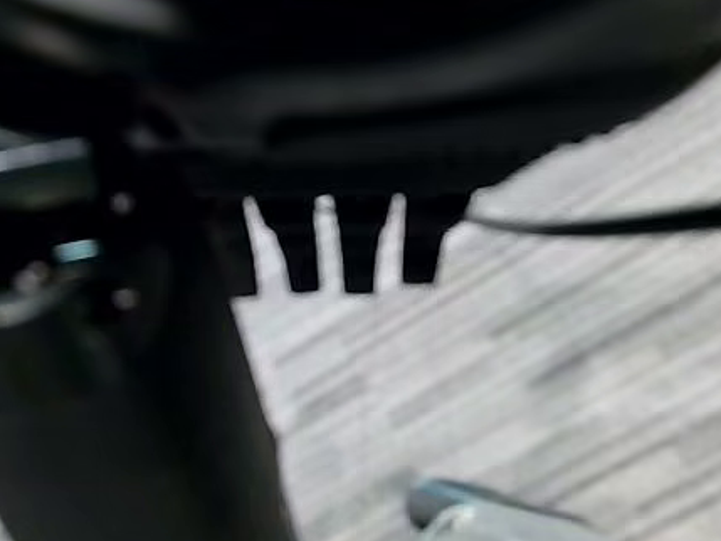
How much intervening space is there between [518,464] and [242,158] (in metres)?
0.616

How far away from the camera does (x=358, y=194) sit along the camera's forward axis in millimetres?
73

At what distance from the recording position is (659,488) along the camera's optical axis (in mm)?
560

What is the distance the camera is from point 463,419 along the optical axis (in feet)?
2.041

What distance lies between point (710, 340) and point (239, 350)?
2.163 feet

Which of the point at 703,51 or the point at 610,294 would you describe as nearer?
the point at 703,51

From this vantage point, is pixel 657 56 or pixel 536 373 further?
pixel 536 373

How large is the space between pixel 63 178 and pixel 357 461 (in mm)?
654

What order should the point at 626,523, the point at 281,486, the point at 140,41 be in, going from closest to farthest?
1. the point at 140,41
2. the point at 281,486
3. the point at 626,523

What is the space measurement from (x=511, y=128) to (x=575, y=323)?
607 mm

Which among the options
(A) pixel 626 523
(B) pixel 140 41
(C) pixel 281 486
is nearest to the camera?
(B) pixel 140 41

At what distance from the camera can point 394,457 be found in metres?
0.640

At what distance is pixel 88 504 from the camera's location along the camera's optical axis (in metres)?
0.060

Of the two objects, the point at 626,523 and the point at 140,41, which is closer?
the point at 140,41

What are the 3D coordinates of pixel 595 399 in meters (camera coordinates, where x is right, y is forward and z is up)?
(0.275, 0.589, -0.151)

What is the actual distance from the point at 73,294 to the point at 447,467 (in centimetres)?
63.2

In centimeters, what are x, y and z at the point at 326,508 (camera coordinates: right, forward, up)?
(-4.4, 64.6, -31.1)

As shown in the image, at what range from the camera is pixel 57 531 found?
6.2cm

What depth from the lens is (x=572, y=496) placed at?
572mm

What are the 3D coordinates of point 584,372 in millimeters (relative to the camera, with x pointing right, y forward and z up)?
(266, 600, -121)

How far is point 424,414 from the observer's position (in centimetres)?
64.2

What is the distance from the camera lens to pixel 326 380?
27.17 inches
